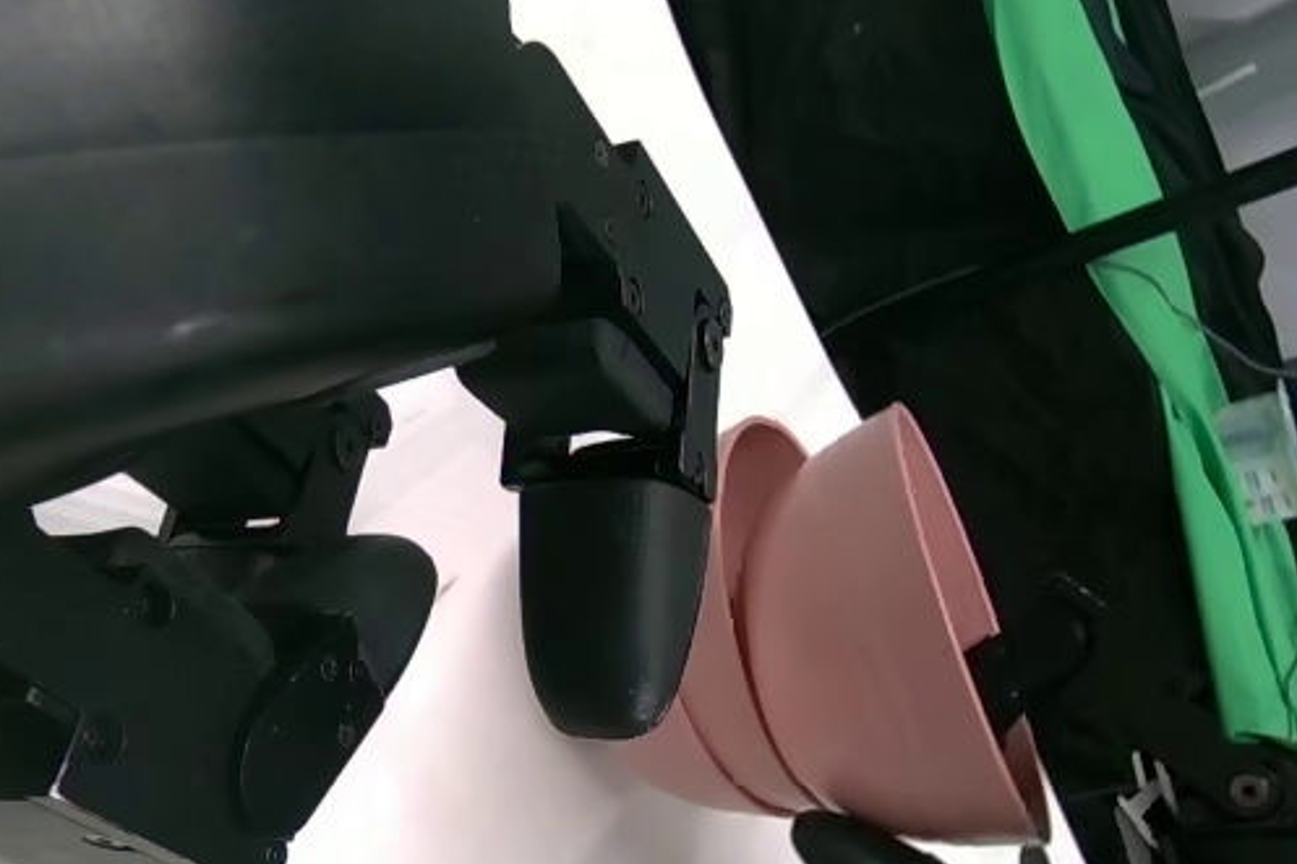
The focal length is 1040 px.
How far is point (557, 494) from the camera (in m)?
0.13
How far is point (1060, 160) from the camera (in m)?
0.76
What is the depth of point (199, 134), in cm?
6.3
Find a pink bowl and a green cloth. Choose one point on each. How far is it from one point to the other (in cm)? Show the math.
Pink bowl: pixel (865, 601), depth ≈ 25.1 cm
Green cloth: pixel (1264, 640), depth ≈ 87.3 cm
Offset in the image plane ≈ 51.5 cm
Depth offset = 87.3 − 25.1 = 62.2 cm
Straight-line distance = √(offset in the image plane² + depth offset²) = √(51.5² + 62.2²) = 80.8 cm
